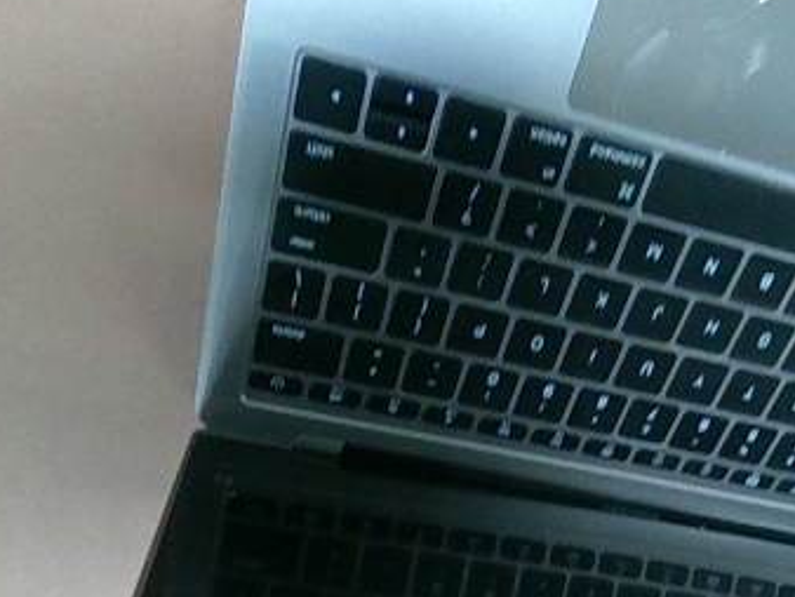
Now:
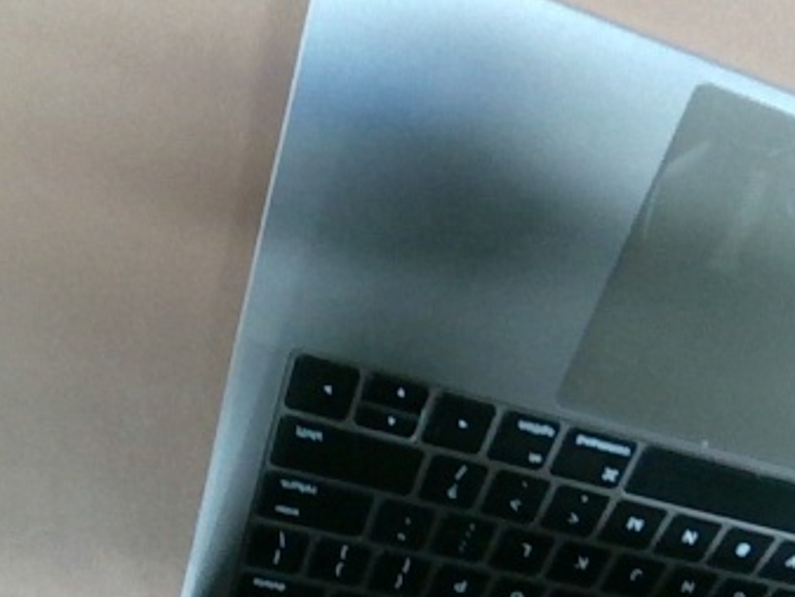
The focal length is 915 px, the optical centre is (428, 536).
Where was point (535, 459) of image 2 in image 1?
[548, 174]
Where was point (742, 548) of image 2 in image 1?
[765, 280]
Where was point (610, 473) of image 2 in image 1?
[626, 190]
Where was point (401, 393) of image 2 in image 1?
[410, 99]
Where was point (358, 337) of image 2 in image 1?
[363, 30]
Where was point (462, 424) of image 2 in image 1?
[473, 133]
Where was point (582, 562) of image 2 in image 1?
[602, 299]
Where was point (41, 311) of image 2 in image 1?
[46, 17]
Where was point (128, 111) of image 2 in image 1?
out of view
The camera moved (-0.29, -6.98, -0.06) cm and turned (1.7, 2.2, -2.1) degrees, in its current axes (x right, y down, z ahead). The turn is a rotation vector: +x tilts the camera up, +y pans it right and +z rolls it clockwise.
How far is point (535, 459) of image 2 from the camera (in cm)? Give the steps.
Same point in image 1: (548, 174)
Lens distortion: small
Corrected for the turn = (548, 174) rotated by (-1.7, -2.2, 2.1) degrees = (524, 210)
Parallax in y = 210 - 459 = -249 px
Pixels from centre = 210 - 536 = -326 px
Depth = (focal length * move down - pixels from centre * move ahead) / parallax = (915 * (-6.98) - (-326) * (-0.06)) / (-249) = (-6386.7 - 19.56) / (-249) = -6406.26 / (-249) = 25.7 cm
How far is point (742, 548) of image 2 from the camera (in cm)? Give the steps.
Same point in image 1: (765, 280)
Lens distortion: small
Corrected for the turn = (765, 280) rotated by (-1.7, -2.2, 2.1) degrees = (732, 324)
Parallax in y = 324 - 548 = -224 px
Pixels from centre = 324 - 536 = -212 px
Depth = (focal length * move down - pixels from centre * move ahead) / parallax = (915 * (-6.98) - (-212) * (-0.06)) / (-224) = (-6386.7 - 12.72) / (-224) = -6399.42 / (-224) = 28.6 cm
